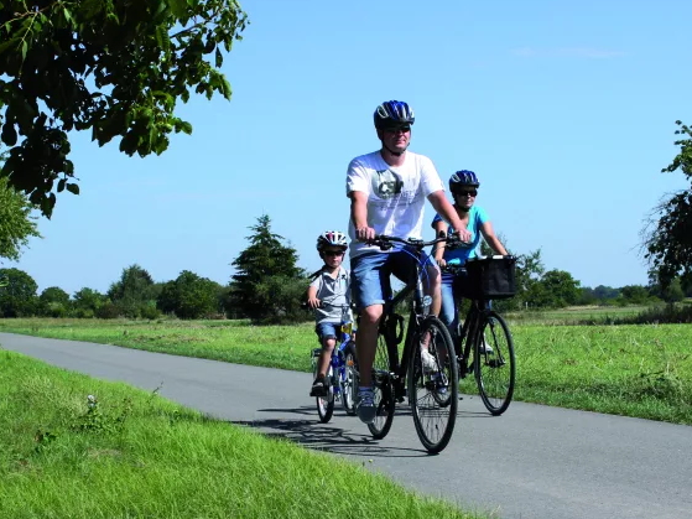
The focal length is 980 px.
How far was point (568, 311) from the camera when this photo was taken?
61.1 meters

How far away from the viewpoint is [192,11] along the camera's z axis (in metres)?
5.15

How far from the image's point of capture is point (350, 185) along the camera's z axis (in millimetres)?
6878

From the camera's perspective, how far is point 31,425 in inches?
310

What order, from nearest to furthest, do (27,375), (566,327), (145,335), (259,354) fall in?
1. (27,375)
2. (259,354)
3. (566,327)
4. (145,335)

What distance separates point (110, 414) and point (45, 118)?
2.93m

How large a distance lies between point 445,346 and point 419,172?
1.28m

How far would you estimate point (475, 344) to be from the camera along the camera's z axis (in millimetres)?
8876

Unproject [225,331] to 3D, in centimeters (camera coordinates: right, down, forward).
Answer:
(-556, 333, 4548)

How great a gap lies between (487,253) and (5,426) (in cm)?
477

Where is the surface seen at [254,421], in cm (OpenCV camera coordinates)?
(-84, 149, 899)

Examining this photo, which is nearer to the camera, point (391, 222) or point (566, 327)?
point (391, 222)

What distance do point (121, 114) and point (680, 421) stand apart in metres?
5.28

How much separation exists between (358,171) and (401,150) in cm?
34

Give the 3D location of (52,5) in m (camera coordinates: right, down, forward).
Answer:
(-1.48, -1.28, 5.01)

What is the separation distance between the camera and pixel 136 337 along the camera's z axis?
36.9 meters

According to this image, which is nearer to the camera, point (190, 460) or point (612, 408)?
point (190, 460)

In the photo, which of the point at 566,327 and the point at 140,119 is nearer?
the point at 140,119

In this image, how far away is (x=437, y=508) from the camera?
14.7 ft

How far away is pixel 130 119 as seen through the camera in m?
6.49

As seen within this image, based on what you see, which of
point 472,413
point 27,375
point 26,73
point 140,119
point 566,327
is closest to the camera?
point 26,73

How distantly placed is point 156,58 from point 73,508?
3308 millimetres

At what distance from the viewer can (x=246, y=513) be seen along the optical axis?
443 centimetres
